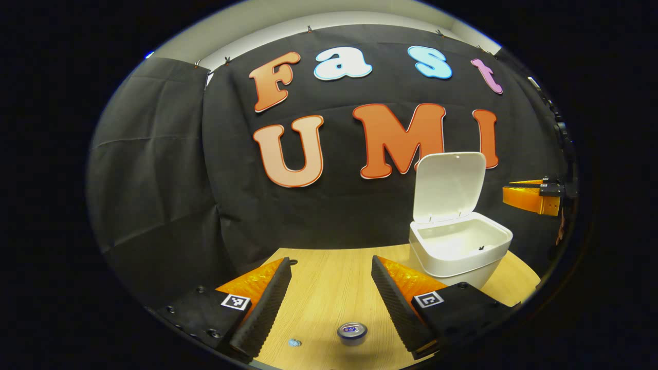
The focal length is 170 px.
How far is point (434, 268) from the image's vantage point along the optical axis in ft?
0.647

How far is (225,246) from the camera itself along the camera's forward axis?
26.82 inches

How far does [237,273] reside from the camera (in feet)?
2.269

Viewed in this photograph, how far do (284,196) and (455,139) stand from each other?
28.43 inches

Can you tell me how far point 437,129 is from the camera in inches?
17.90

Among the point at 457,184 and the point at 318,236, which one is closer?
the point at 457,184

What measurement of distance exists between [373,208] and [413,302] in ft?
1.780

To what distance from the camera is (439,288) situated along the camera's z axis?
0.072m

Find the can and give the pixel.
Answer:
[352, 332]

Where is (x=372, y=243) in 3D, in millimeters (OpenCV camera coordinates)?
(186, 262, 637)

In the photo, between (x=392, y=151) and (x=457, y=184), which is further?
(x=392, y=151)

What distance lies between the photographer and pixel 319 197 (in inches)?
24.60

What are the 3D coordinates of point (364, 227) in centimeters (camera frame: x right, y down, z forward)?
(14.1, 17.6, 62.3)

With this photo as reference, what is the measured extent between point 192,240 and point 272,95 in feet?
2.575

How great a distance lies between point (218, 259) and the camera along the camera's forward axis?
0.605 m

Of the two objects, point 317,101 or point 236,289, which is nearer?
point 236,289

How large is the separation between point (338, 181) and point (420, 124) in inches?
14.98

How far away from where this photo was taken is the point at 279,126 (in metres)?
0.588
